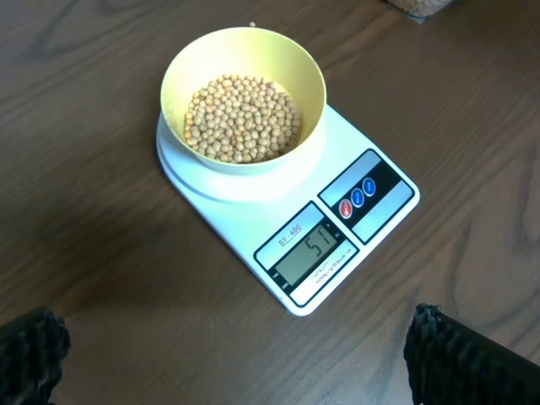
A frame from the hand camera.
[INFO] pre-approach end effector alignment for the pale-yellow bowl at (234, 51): 0.00 meters left, 0.05 meters up
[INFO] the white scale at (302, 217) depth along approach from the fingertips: 0.19 meters
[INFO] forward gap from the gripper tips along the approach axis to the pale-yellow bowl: 0.25 meters
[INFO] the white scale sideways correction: 0.05 meters right
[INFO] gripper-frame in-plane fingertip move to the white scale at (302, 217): 0.05 meters right, 0.07 meters down
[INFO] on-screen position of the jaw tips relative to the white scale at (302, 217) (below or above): below
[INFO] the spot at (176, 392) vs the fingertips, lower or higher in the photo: lower
